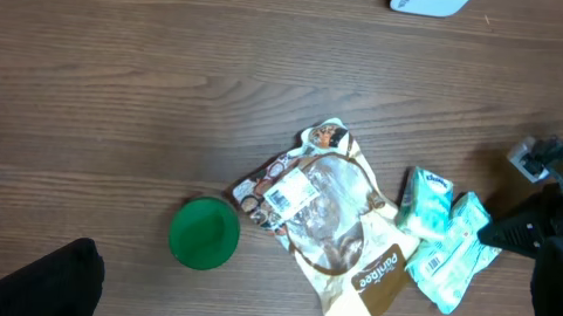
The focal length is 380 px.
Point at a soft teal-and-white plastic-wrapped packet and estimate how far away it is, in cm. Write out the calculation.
Pixel: (423, 217)
Edge pixels: (417, 237), (435, 175)
Span in pixels = sqrt((435 - 417)^2 + (237 - 175)^2) = 65 px
Physical span: about 7.4 cm
Distance from the camera = focal length * physical span / span in pixels = 380 * 7.4 / 65 = 43.3 cm
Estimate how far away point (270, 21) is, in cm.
46.7
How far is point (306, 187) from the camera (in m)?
0.42
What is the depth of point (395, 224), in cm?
44.9
